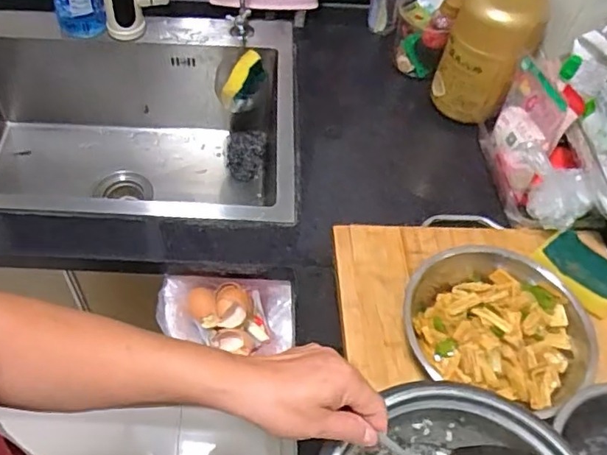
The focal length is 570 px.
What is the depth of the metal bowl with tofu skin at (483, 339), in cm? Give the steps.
Endpoints: (404, 292), (598, 360)
Physical size ≈ 22.2 cm
Apparent size = sqrt((598 - 404)^2 + (360 - 292)^2) = 206 px
Depth = focal length * physical size / apparent size = 570 * 22.2 / 206 = 61.4 cm
